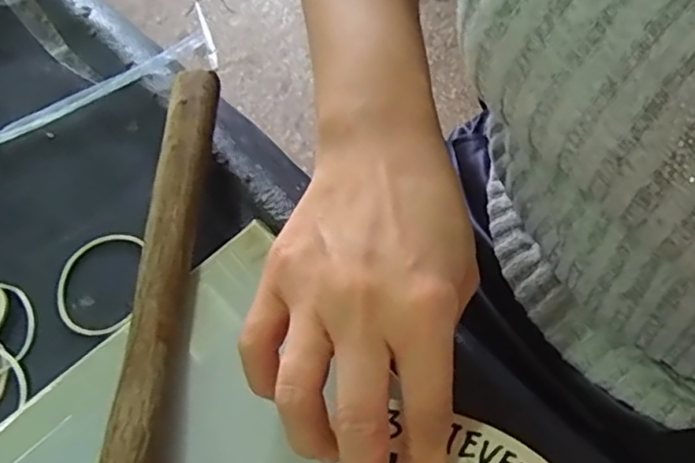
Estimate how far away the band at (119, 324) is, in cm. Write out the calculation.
Endpoints: (101, 236), (101, 336)
True span ≈ 5.0 cm
Span in pixels = 336 - 236 = 100 px
Focal length ≈ 600 px
Distance from the camera = focal length · true span / span in pixels = 600 · 5.0 / 100 = 30.0 cm
